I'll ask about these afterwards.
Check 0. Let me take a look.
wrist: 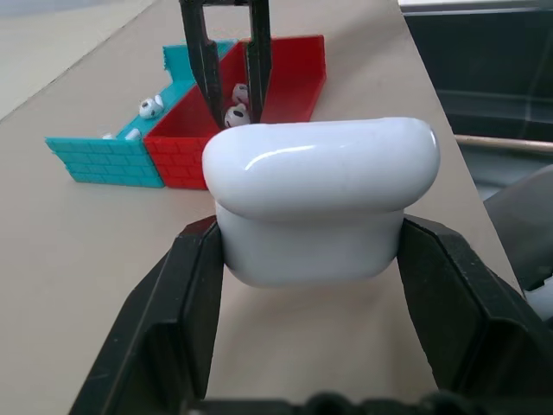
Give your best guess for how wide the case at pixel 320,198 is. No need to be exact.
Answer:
2 in
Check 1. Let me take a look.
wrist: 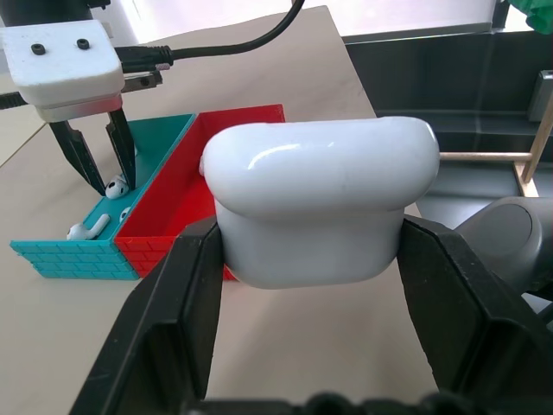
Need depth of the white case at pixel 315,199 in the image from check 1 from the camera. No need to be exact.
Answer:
3 in
